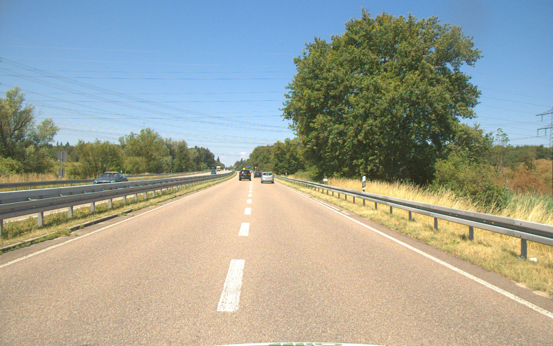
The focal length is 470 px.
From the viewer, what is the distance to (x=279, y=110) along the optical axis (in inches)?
2103

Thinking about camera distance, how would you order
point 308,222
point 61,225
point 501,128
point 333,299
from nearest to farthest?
point 333,299
point 61,225
point 308,222
point 501,128

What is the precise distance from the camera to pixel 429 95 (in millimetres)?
34992

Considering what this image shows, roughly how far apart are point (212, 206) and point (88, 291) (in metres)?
15.0

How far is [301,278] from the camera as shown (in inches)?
262

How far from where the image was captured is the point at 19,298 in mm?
5651

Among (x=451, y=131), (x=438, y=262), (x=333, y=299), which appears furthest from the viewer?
(x=451, y=131)

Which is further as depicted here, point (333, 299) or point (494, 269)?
point (494, 269)

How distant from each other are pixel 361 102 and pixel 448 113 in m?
6.91

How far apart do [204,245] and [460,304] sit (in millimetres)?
5595

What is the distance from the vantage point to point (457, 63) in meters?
38.9

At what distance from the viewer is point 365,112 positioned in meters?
38.0

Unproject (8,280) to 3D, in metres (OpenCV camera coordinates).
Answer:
(-3.84, 1.48, 6.55)

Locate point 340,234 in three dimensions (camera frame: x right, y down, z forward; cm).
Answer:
(148, 153, 1157)

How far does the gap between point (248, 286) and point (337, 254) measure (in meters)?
2.98

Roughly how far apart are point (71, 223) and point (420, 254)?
9090 mm

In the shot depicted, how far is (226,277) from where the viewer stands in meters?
6.78

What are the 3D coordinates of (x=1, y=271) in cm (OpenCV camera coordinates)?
(-429, 148, 713)

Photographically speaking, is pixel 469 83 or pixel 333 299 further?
pixel 469 83

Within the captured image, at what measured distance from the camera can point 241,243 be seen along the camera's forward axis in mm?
9888

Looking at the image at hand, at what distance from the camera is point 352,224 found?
1407 cm

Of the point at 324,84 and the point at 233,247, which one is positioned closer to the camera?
the point at 233,247

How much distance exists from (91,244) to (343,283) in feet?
19.4
